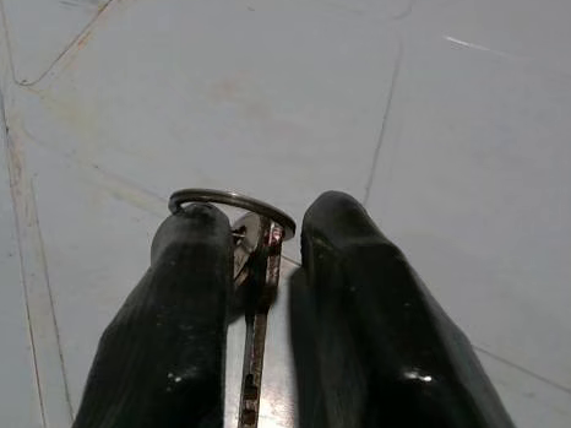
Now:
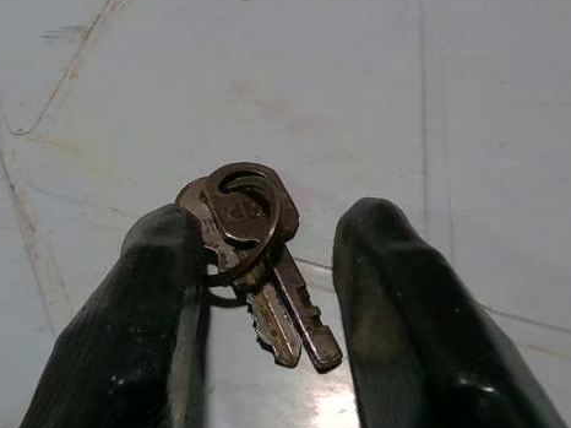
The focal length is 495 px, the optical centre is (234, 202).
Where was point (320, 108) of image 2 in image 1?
[294, 118]
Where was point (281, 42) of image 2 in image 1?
[273, 53]
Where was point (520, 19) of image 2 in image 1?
[480, 78]
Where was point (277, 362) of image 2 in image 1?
moved
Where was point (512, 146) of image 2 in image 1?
[446, 183]
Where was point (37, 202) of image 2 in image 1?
[27, 147]
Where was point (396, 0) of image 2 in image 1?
[381, 39]
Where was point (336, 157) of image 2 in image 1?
[297, 161]
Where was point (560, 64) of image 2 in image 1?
[503, 124]
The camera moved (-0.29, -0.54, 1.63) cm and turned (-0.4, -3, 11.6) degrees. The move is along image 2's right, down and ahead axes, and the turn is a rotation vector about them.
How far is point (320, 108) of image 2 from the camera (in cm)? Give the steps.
Match in image 1: (294, 118)
Lens distortion: small
With the camera's turn undone = (294, 118) rotated by (0.4, 3, -11.6) degrees = (302, 101)
Disparity in x = 302 − 320 = -18 px
Pixels from centre = 302 − 234 = 68 px
Depth = (focal length × move right − pixels from centre × move ahead) / disparity = (495 × (-0.29) − 68 × 1.63) / (-18) = (-143.55 − 110.84) / (-18) = -254.39 / (-18) = 14.1 cm
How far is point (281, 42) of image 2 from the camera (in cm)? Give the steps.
Match in image 1: (273, 53)
Lens distortion: small
With the camera's turn undone = (273, 53) rotated by (0.4, 3, -11.6) degrees = (268, 41)
Disparity in x = 268 − 281 = -13 px
Pixels from centre = 268 − 234 = 34 px
Depth = (focal length × move right − pixels from centre × move ahead) / disparity = (495 × (-0.29) − 34 × 1.63) / (-13) = (-143.55 − 55.42) / (-13) = -198.97 / (-13) = 15.3 cm
